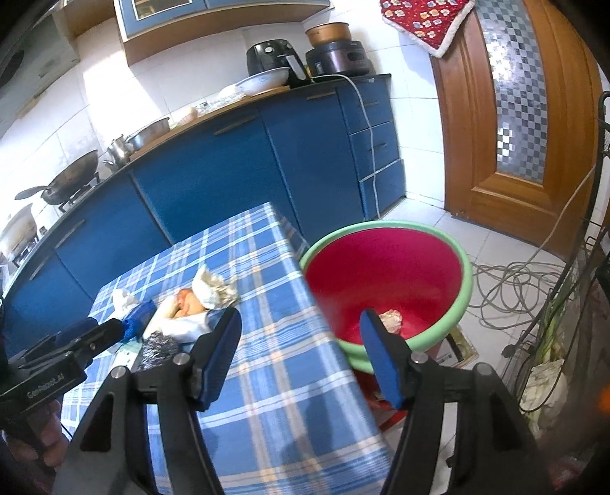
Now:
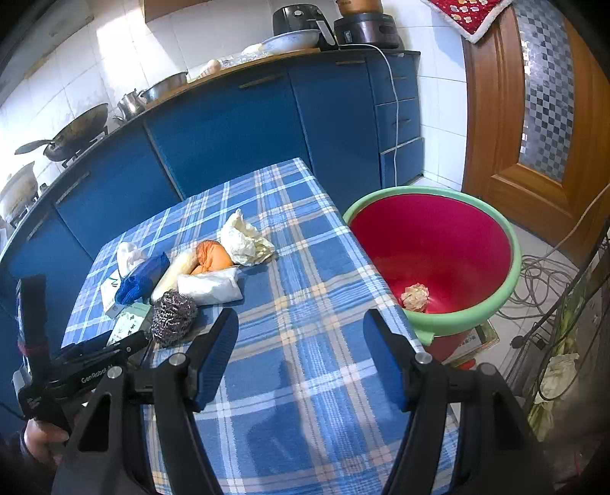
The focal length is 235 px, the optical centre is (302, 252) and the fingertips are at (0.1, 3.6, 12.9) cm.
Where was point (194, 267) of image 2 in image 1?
[176, 311]
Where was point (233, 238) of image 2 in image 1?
[201, 289]
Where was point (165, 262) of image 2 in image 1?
[152, 307]
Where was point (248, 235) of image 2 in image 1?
[213, 286]
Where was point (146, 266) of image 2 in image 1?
[137, 311]
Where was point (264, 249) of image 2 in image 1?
[228, 296]
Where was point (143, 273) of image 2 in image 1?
[135, 316]
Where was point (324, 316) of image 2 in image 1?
[272, 351]
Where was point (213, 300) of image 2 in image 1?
[189, 339]
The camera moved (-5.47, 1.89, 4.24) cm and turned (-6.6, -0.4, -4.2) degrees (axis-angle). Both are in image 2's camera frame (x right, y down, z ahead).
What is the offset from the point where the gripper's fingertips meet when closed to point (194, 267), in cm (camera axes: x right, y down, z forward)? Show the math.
Same point in image 1: (176, 311)
Lens distortion: too large to triangulate
Estimated depth ≈ 27.0 cm
Right of the camera ≈ -13.4 cm
Down from the camera ≈ 1.9 cm
From the fingertips = (right, down, depth) - fingertips = (-13.4, 1.9, 27.0) - (0.1, 3.6, 12.9) = (-13.5, -1.7, 14.1) cm
Between the fingers? no
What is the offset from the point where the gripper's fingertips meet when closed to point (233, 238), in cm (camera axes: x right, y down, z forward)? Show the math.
Same point in image 1: (201, 289)
Lens distortion: too large to triangulate
Estimated depth ≈ 22.7 cm
Right of the camera ≈ -6.9 cm
Down from the camera ≈ -1.4 cm
From the fingertips = (right, down, depth) - fingertips = (-6.9, -1.4, 22.7) - (0.1, 3.6, 12.9) = (-7.0, -5.0, 9.8) cm
Between the fingers? no
